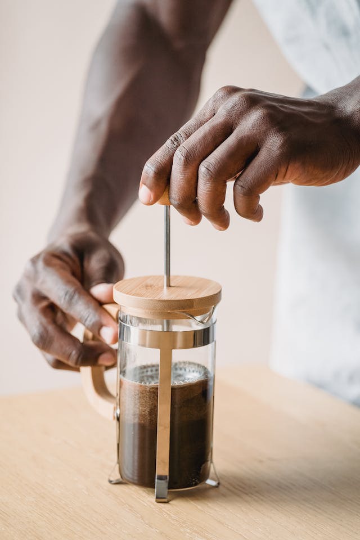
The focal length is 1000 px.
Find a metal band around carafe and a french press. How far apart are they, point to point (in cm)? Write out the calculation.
Metal band around carafe: at (166, 337), depth ≈ 73.6 cm
French press: at (162, 379), depth ≈ 73.9 cm
Difference across the image ≈ 3.2 cm
Depth difference = 73.9 - 73.6 = 0.3 cm
Distance = √(difference across the image² + depth difference²) = √(3.2² + 0.3²) = 3.2 cm
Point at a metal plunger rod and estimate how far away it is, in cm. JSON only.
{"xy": [166, 246], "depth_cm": 76.3}
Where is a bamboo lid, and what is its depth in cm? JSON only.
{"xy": [167, 297], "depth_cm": 73.3}
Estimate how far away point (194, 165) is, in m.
0.707
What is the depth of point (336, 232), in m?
1.074
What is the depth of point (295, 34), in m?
1.057
